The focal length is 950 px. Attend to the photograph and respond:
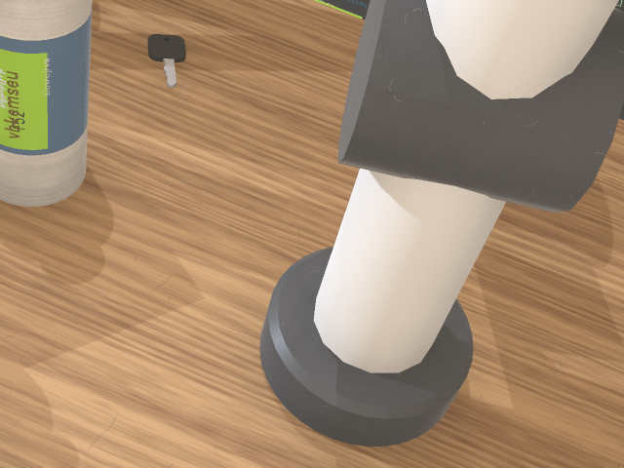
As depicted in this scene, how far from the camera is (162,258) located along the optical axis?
52.1 cm

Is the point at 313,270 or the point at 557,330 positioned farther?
the point at 557,330

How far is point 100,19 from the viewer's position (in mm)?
645

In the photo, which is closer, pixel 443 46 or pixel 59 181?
pixel 443 46

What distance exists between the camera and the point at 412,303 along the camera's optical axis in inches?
16.40

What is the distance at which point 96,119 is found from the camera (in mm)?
581

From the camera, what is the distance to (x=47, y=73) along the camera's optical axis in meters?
0.460

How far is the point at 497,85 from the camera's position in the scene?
1.050 ft

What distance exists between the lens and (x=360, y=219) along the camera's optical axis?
40.3 centimetres

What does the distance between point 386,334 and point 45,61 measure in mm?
207

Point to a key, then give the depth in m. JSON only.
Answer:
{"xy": [167, 54], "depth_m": 0.630}

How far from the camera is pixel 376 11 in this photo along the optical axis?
0.348 m

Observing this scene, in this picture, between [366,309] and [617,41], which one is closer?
[617,41]

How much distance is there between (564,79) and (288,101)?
321mm

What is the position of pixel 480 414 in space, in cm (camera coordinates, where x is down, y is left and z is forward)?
(9.4, -8.7, 49.6)

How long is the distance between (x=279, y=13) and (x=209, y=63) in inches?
3.29

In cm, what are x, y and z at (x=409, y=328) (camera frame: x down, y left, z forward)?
(4.3, -4.4, 43.1)

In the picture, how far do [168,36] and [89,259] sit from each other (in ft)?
0.651
